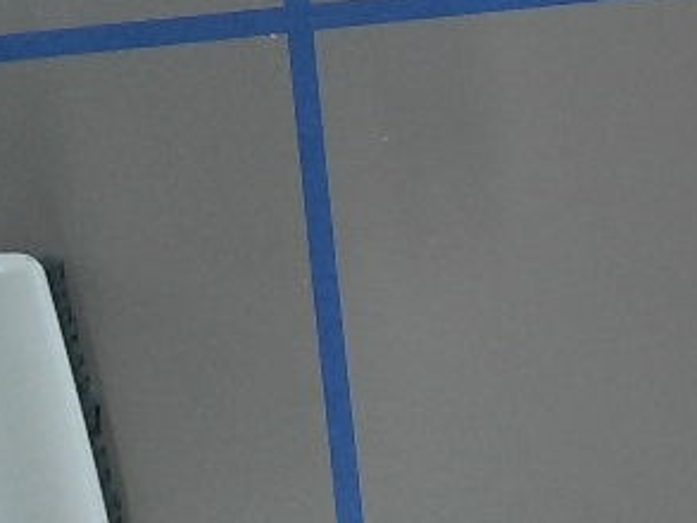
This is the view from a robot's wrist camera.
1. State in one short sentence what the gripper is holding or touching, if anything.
The gripper isn't visibly holding or touching anything.
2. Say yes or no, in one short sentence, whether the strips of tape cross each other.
Yes, the strips of tape cross near the top of the photo.
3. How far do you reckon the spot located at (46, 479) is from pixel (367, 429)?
My estimate is 12.3 cm.
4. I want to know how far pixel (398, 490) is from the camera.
The camera is 41.4 cm from pixel (398, 490).
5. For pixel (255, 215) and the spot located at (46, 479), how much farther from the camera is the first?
6.2 cm, approximately.
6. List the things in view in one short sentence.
There is a grey surface, crossing strips of blue tape, and a pale, rounded-corner object with a dark, ridged edge at the lower left.
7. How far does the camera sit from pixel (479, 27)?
42.5 cm or so.
